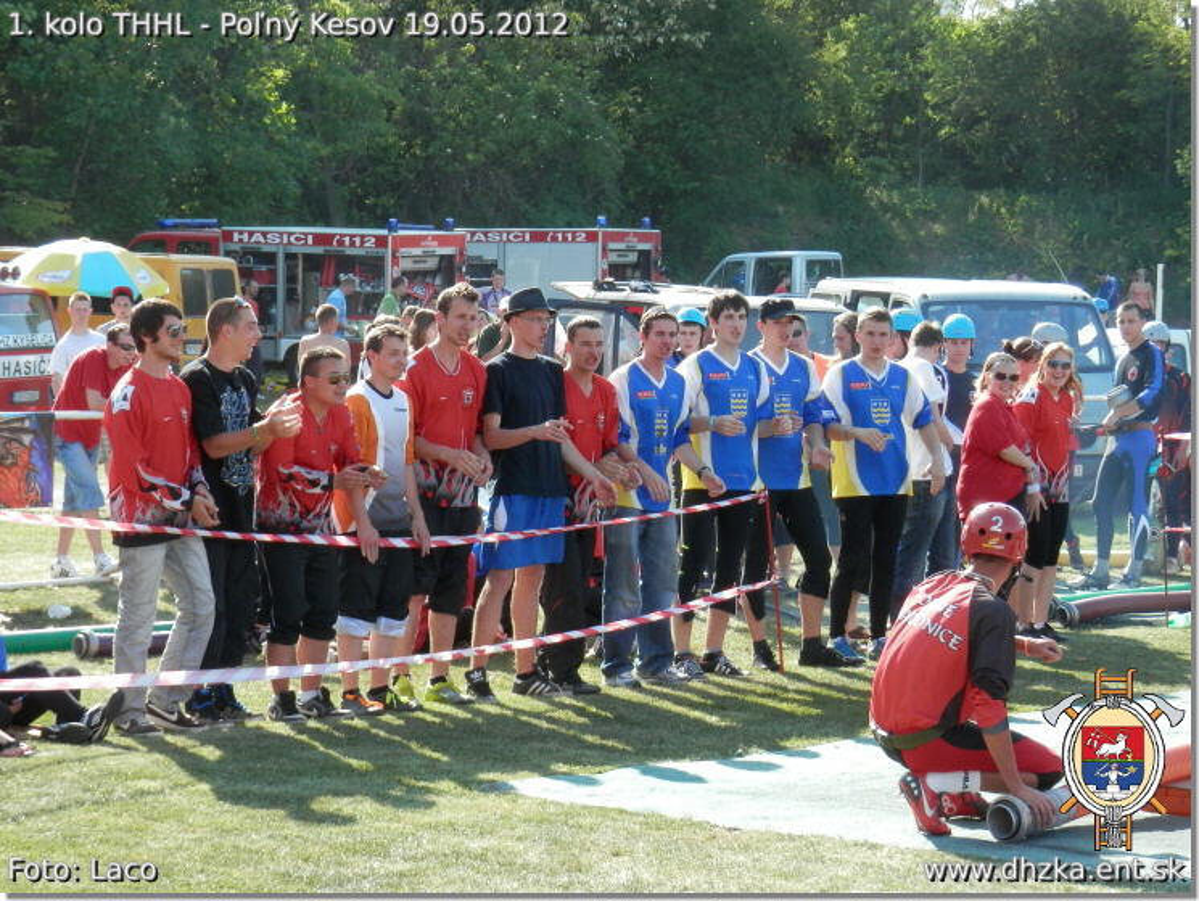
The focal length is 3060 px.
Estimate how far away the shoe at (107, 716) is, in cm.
1255.0
